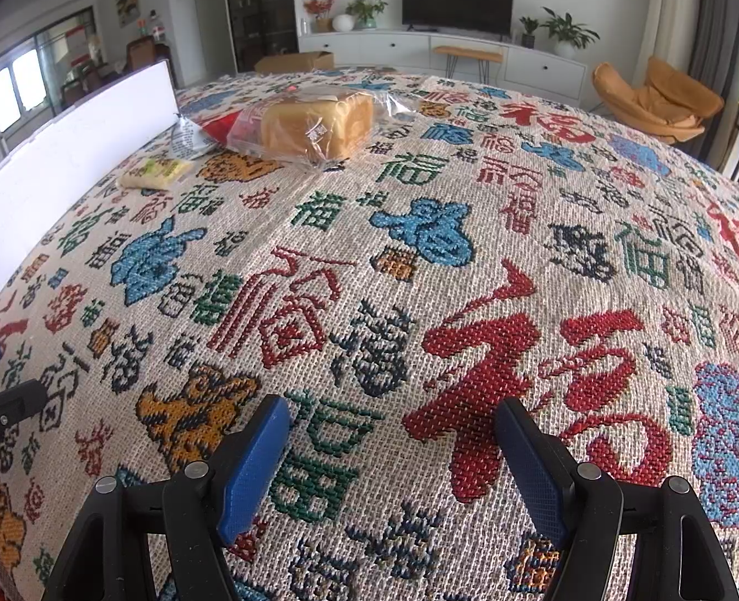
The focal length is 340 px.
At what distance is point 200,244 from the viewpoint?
190 mm

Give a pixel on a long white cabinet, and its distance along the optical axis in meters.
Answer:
(401,51), 2.178 meters

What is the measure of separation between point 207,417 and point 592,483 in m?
0.13

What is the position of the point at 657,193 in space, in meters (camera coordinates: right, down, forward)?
(0.268, -0.105, 0.223)

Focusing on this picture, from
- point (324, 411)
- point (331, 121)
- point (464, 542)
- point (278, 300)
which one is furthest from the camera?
point (331, 121)

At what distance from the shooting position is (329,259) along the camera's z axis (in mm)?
172

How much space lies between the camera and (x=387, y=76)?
441 mm

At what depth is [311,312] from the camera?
0.489 ft

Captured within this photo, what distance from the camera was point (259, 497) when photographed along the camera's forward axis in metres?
0.08

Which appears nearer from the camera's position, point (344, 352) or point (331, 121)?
point (344, 352)

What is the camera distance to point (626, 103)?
3.580 ft

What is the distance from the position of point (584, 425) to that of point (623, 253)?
0.12 meters

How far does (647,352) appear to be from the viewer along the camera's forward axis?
0.12 metres

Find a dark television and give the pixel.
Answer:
[458,1]

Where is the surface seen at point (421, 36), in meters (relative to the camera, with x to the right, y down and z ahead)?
(0.366, -2.064, 2.038)

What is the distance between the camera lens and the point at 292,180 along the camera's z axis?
9.08 inches

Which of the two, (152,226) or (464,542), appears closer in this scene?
(464,542)

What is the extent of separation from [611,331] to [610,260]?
5.7 centimetres

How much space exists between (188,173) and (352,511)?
11.54 inches
